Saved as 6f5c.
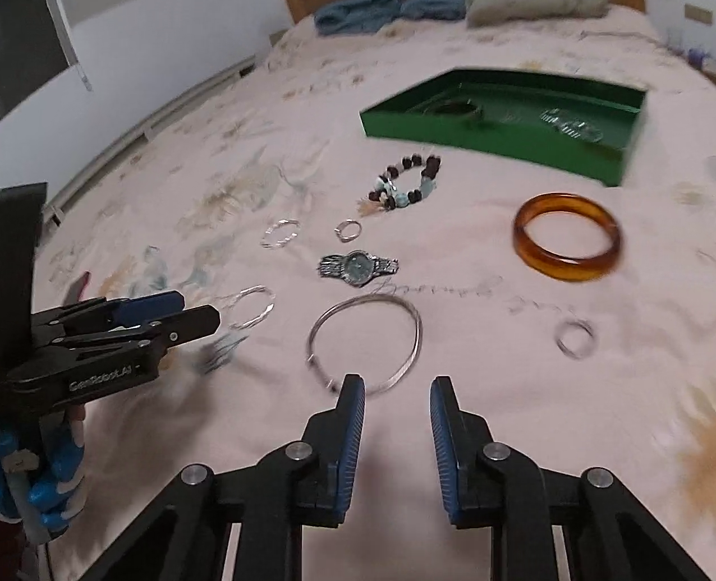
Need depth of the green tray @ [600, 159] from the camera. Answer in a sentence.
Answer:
Measured from the camera, the green tray @ [600, 159] is 20.6 centimetres away.
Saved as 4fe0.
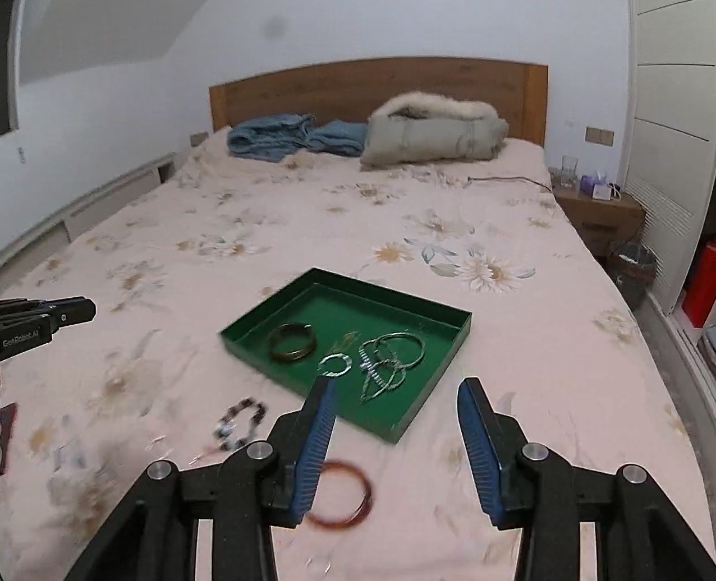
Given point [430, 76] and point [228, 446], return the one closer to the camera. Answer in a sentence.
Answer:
When point [430, 76] and point [228, 446] are compared by distance to the camera, the closer is point [228, 446].
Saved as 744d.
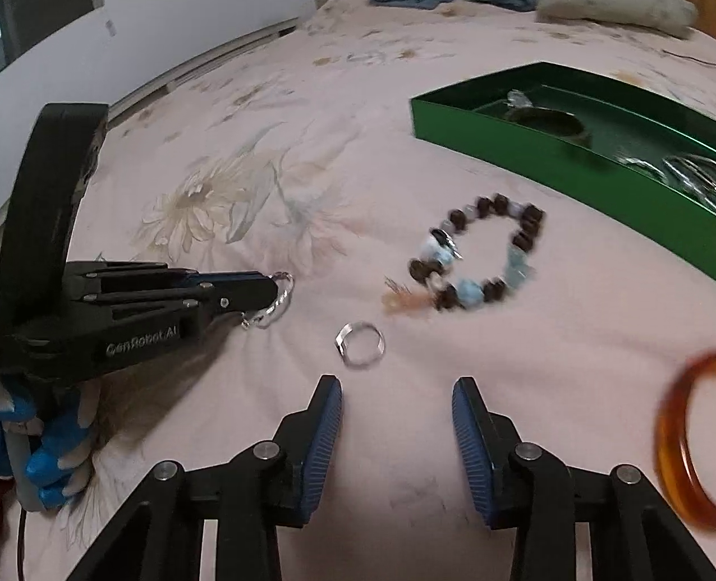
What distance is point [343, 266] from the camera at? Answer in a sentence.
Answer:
Point [343, 266] lies at roughly 17.2 centimetres from the camera.
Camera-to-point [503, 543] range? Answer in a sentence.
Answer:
The distance between the lens and point [503, 543] is 7.9 centimetres.
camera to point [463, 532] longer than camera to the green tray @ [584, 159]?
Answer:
no
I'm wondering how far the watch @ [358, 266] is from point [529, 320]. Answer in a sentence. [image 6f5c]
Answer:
Measured point to point, point [529, 320] and the watch @ [358, 266] are 11.8 centimetres apart.
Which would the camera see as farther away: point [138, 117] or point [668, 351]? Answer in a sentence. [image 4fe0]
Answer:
When point [138, 117] and point [668, 351] are compared by camera distance, the farther is point [138, 117].
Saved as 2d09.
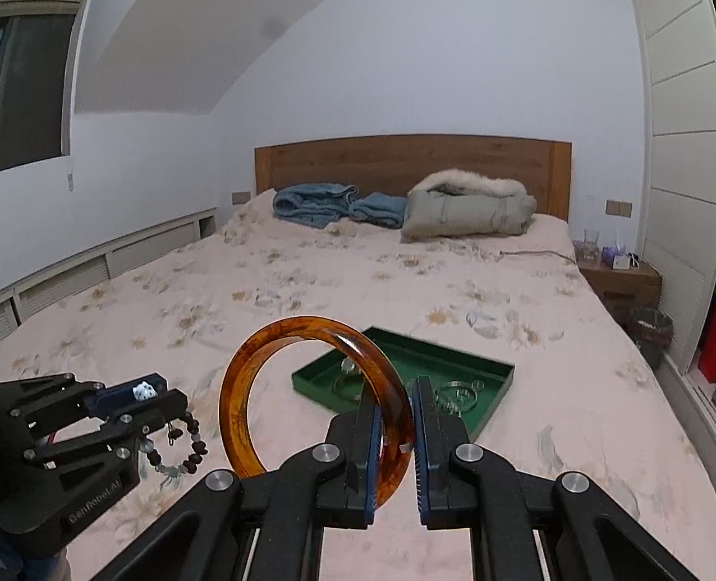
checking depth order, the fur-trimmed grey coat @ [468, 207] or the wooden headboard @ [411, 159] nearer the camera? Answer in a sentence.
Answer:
Comparing the fur-trimmed grey coat @ [468, 207] with the wooden headboard @ [411, 159], the nearer to the camera is the fur-trimmed grey coat.
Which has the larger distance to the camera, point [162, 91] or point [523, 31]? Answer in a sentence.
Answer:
Of the pair point [162, 91] and point [523, 31], the one farther out is point [162, 91].
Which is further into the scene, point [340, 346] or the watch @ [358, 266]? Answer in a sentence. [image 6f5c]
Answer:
Of the pair point [340, 346] and the watch @ [358, 266], the one farther out is the watch @ [358, 266].
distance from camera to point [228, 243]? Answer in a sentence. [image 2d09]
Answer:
Relative to the camera, point [228, 243] sits at a depth of 161.2 centimetres.
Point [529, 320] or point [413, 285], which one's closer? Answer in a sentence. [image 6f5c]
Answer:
Of the two, point [413, 285] and point [529, 320], the one nearest the camera is point [529, 320].
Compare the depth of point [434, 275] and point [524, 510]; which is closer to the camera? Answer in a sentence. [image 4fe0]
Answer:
In the comparison between point [434, 275] and point [524, 510], the closer to the camera is point [524, 510].
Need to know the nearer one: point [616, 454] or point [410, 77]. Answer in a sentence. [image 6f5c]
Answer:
From the camera's viewpoint, the closer of point [616, 454] and point [410, 77] is point [616, 454].
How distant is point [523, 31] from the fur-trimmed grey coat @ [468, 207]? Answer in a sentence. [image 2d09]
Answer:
Going straight from the fur-trimmed grey coat @ [468, 207] to point [523, 31] covers 116.4 centimetres.
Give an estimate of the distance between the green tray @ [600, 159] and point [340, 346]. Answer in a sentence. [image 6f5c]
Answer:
Taking depth into account, the green tray @ [600, 159] and point [340, 346] are 23.7 centimetres apart.
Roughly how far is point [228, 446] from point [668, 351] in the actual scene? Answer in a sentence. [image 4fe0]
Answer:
The straight-line distance between point [228, 446] and point [668, 351] is 145.3 centimetres.
